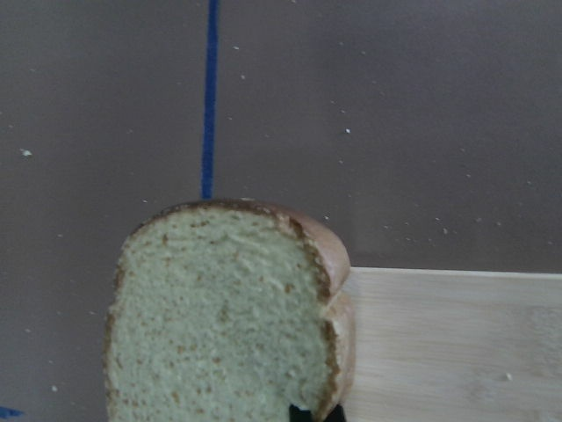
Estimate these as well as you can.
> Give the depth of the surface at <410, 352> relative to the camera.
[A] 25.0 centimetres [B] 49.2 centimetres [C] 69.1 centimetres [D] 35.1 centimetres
A
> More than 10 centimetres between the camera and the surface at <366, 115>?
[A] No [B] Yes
B
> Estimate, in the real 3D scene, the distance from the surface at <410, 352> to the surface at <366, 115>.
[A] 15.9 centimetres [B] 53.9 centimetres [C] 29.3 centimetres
A
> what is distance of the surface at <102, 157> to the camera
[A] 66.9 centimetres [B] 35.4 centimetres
B
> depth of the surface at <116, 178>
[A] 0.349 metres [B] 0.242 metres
A
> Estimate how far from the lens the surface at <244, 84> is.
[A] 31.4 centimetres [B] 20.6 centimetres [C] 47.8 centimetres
A
